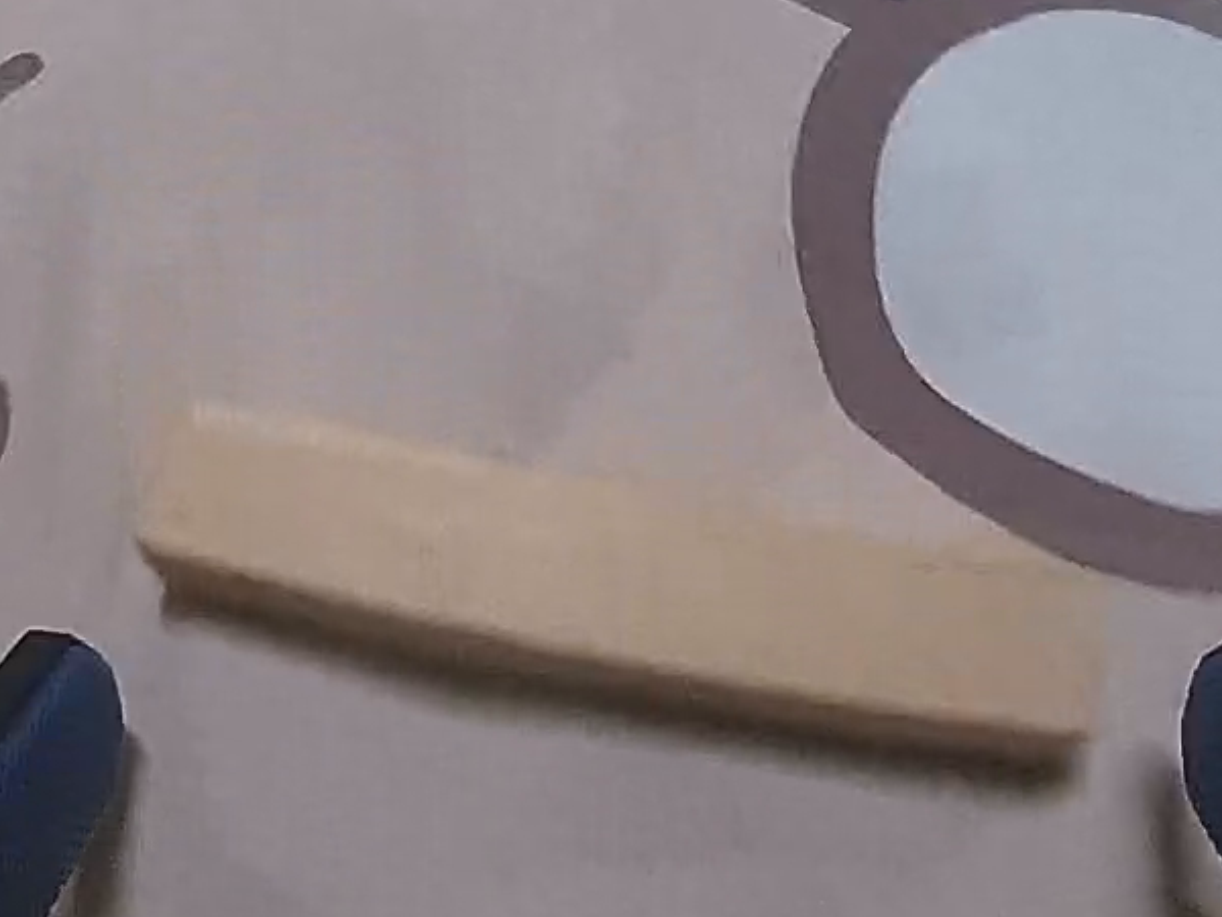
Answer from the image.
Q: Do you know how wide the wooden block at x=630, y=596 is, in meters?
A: 0.022 meters.
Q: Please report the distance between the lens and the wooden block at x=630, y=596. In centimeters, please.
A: 12.3 centimeters.
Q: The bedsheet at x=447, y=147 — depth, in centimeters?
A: 16.3 centimeters.
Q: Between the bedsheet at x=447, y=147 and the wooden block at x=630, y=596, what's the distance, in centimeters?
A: 6.8 centimeters.
